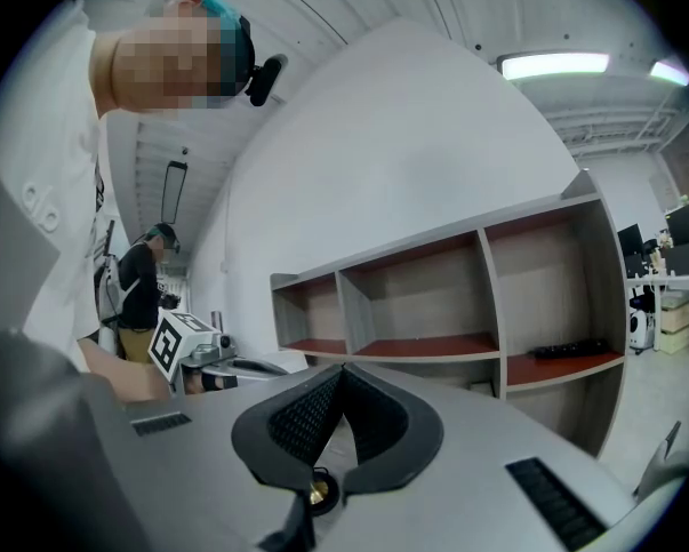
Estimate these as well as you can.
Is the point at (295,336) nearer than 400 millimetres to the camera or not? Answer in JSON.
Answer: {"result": false}
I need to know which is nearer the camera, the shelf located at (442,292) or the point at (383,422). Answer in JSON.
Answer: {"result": "point at (383,422)"}
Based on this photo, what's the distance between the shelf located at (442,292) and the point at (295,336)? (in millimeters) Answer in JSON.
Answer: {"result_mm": 546}
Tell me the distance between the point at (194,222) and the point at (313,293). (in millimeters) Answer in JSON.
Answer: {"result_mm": 3556}
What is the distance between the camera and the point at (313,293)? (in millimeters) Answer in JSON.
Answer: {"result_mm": 675}
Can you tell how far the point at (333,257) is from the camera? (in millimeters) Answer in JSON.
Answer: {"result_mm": 627}
